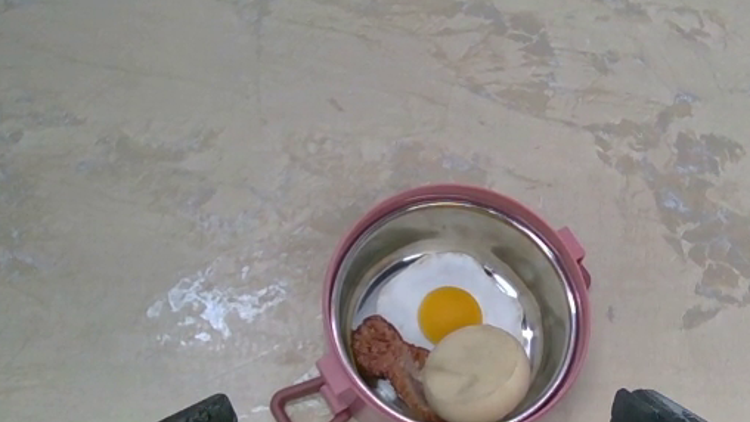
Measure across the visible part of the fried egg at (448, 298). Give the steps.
Actual span ~ 8.1 cm
Endpoints: (377, 308), (503, 291)
Span in pixels = sqrt((503 - 377)**2 + (308 - 291)**2) = 127 px
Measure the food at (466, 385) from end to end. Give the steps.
Actual span ~ 5.7 cm
Endpoints: (438, 414), (514, 338)
Span in pixels = sqrt((514 - 438)**2 + (414 - 338)**2) = 107 px
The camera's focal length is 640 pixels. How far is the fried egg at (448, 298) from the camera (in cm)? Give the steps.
Depth = focal length * actual span / span in pixels = 640 * 8.1 / 127 = 40.8 cm
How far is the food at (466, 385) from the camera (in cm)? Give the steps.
Depth = focal length * actual span / span in pixels = 640 * 5.7 / 107 = 34.1 cm
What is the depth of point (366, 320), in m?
0.376
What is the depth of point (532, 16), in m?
0.514
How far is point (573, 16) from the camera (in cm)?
52.2
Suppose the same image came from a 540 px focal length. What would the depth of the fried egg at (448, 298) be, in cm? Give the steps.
Depth = focal length * actual span / span in pixels = 540 * 8.1 / 127 = 34.4 cm
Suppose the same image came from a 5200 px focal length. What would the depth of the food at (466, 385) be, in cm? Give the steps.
Depth = focal length * actual span / span in pixels = 5200 * 5.7 / 107 = 277.0 cm
